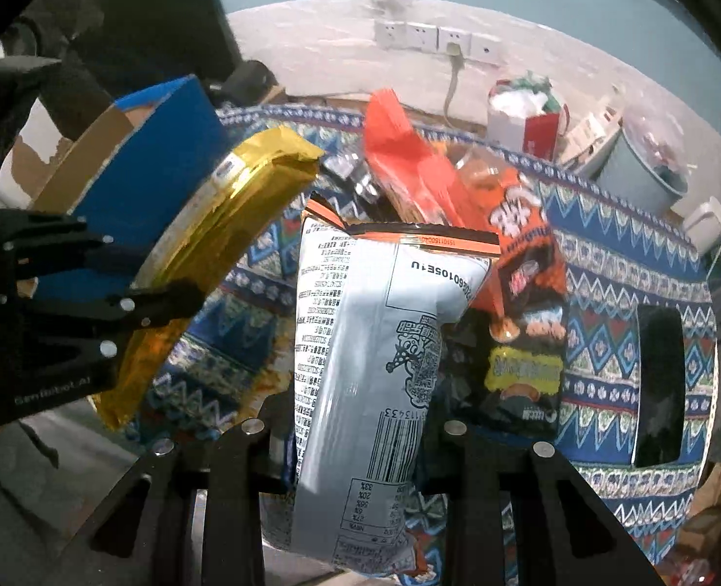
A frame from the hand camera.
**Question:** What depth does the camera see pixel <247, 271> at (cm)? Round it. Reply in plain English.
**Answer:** It's roughly 25 cm from the lens.

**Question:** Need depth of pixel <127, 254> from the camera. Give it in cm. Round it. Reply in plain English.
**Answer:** Approximately 12 cm.

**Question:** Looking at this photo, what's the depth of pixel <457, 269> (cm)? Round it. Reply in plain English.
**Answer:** I'd say 9 cm.

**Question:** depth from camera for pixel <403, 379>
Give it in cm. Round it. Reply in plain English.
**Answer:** Somewhere near 8 cm.

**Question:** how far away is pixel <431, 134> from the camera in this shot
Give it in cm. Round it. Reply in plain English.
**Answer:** 27 cm or so.

